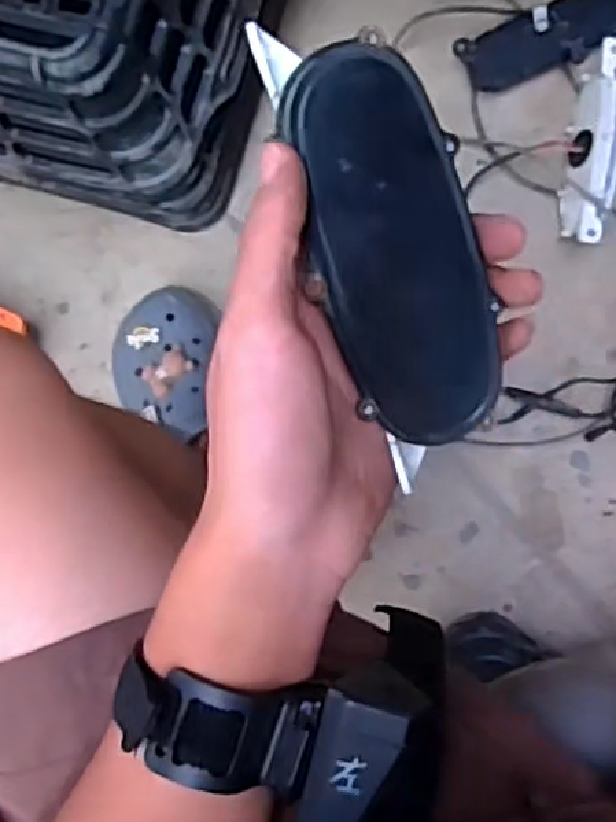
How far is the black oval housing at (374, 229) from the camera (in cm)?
28.7
